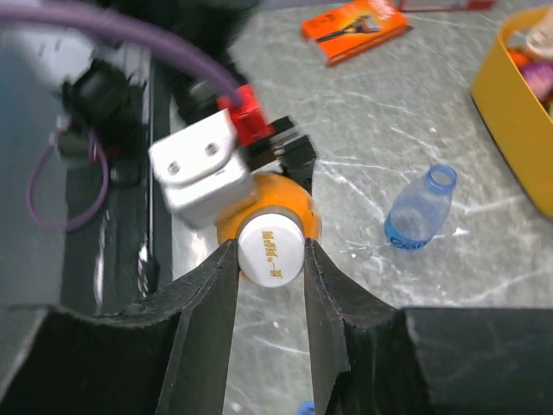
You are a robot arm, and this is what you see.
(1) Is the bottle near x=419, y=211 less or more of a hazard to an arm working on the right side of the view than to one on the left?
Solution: more
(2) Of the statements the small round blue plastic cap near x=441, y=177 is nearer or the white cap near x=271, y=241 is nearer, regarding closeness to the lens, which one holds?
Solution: the white cap is nearer
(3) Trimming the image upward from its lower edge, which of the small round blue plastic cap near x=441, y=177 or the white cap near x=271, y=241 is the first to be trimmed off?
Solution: the white cap
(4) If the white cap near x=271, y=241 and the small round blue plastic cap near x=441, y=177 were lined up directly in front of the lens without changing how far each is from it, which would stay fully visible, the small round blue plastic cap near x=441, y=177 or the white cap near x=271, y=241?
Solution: the white cap
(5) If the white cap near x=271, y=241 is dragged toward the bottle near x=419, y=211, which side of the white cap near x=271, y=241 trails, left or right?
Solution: left
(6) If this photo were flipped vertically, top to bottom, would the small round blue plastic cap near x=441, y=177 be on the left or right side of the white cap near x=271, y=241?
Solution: right
